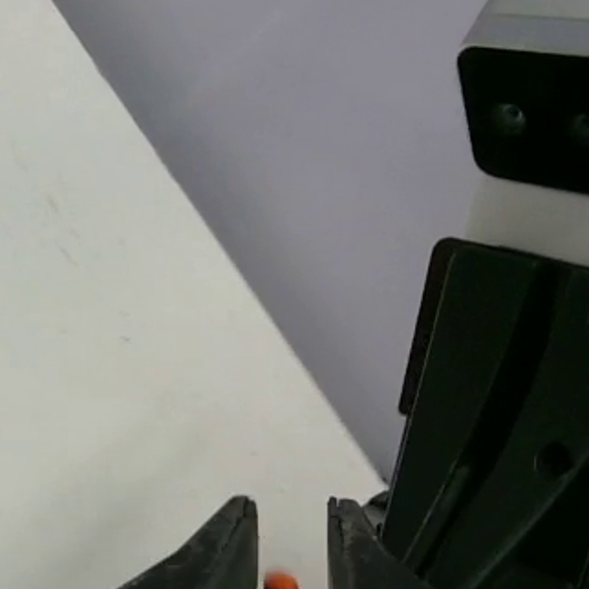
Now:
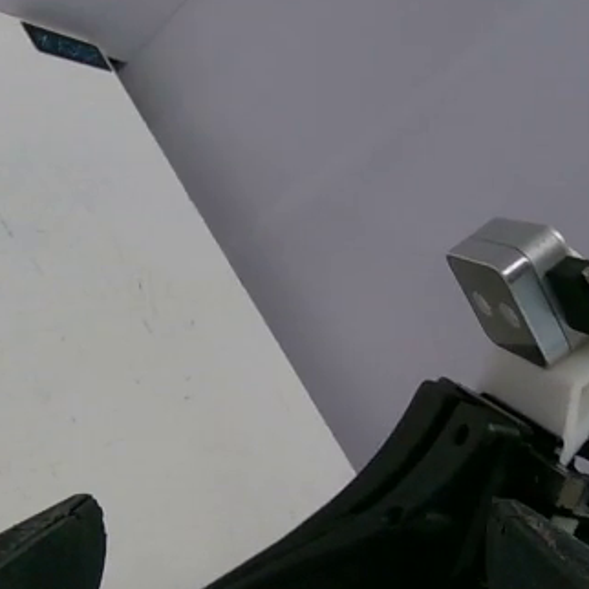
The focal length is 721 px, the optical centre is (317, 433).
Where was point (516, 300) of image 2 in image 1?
moved
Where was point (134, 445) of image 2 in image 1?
[69, 412]
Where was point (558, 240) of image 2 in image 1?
moved
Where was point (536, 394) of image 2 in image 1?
moved
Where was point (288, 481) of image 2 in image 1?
[248, 416]
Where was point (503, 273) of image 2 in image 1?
moved
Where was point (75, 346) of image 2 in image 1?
out of view
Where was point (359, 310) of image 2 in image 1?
[313, 200]
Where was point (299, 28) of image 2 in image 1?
out of view
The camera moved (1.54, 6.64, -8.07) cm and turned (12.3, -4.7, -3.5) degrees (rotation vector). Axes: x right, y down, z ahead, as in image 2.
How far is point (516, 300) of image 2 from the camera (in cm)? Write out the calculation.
Match in image 1: it moved, so can't triangulate
Depth ≈ 21.8 cm
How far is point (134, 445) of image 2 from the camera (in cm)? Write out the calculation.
Match in image 1: (69, 412)
Lens distortion: small
With the camera's turn undone = (69, 412) rotated by (-12.3, 4.7, 3.5) degrees = (128, 554)
Shift in y = 554 - 445 = 109 px
Pixels from centre = 554 - 433 = 121 px
Depth = (focal length × move down - pixels from centre × move ahead) / shift = (721 × 6.64 - 121 × (-8.07)) / 109 = (4787.44 - (-976.47)) / 109 = 5763.91 / 109 = 52.9 cm
